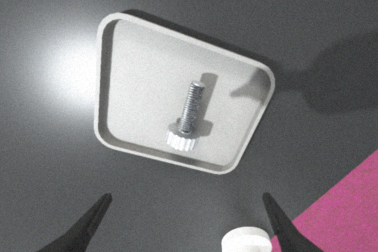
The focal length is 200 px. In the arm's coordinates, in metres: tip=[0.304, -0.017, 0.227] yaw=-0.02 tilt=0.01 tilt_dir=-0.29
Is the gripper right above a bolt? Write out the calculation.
Bolt: pixel (184, 131)
Going straight down, the gripper lands at: (193, 114)
Offset right in the picture ≈ -0.011 m
Offset up in the picture ≈ -0.010 m
Picture right, in the arm's axes = (cos(yaw), sin(yaw)) = (cos(-0.02), sin(-0.02)) = (1.000, -0.020)
Picture up, in the arm's axes = (-sin(yaw), cos(yaw)) = (0.020, 1.000)
Move = offset right * picture right + offset up * picture up = -0.011 * (1.000, -0.020) + (-0.010) * (0.020, 1.000) = (-0.011, -0.010) m
Target = tip + move = (0.304, -0.017) + (-0.011, -0.010) = (0.293, -0.027) m
Distance to move = sqrt((-0.011)^2 + (-0.010)^2) = 0.015 m
Lined up (within 0.02 m)? 0.015 < 0.02, so yes
